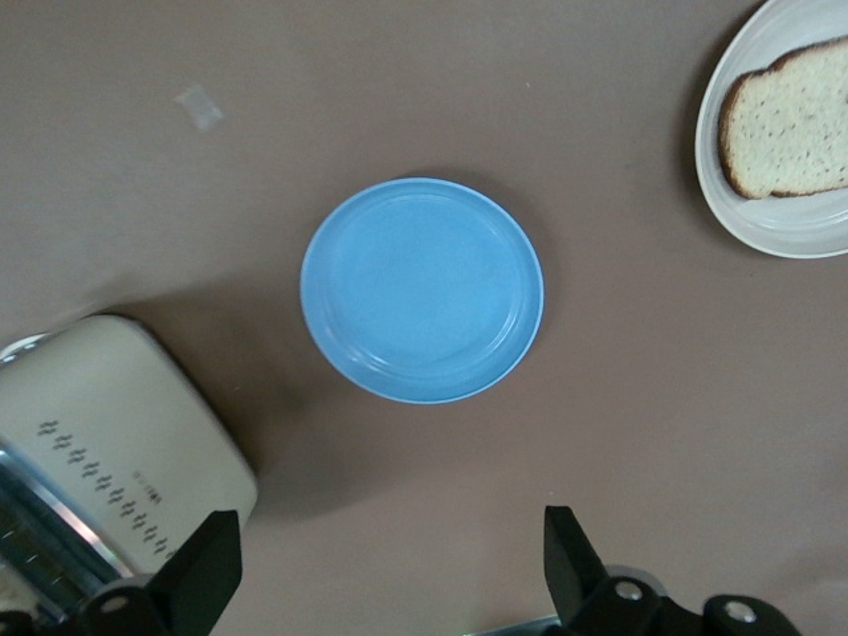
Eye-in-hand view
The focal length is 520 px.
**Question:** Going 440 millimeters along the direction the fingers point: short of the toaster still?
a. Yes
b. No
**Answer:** b

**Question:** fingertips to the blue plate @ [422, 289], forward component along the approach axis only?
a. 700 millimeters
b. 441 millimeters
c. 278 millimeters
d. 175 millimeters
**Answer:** c

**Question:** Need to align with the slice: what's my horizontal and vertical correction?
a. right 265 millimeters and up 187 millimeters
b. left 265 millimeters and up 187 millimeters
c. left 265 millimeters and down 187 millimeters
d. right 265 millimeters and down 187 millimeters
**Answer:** a

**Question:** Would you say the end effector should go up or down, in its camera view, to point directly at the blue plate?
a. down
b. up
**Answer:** b

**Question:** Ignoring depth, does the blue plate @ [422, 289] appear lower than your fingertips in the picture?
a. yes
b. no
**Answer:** b

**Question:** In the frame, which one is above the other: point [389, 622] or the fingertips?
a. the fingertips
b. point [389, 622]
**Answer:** a

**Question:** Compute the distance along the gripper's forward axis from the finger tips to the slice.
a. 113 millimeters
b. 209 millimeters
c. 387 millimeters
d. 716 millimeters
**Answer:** b

